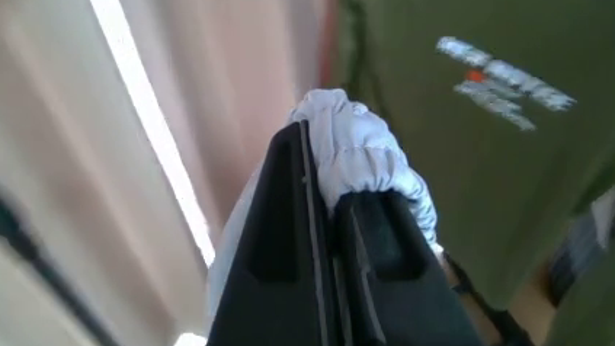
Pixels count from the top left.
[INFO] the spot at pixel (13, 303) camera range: 0.78 m
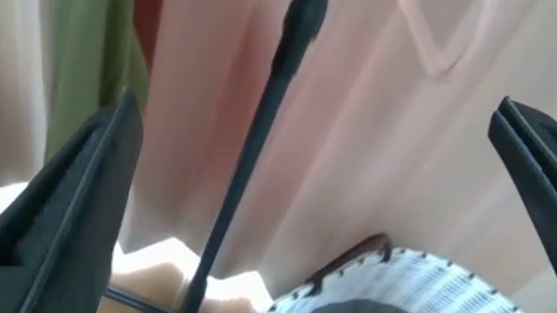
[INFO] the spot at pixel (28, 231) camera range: 0.10 m
